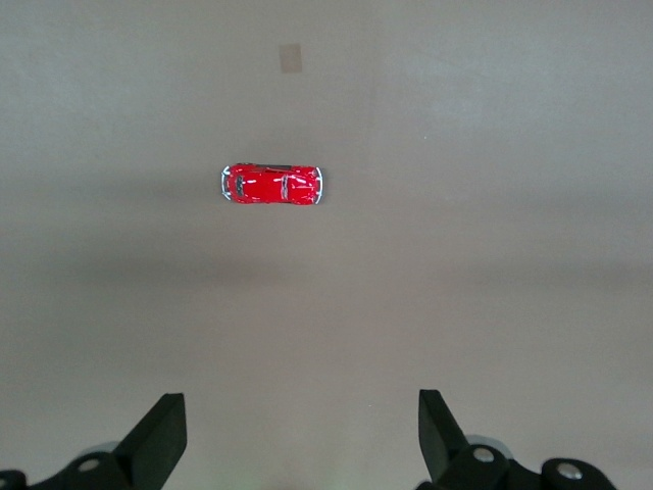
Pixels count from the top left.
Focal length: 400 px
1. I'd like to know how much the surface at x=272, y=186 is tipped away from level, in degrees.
About 2°
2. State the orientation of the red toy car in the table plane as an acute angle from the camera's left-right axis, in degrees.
About 2°
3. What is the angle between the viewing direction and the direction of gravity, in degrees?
About 17°
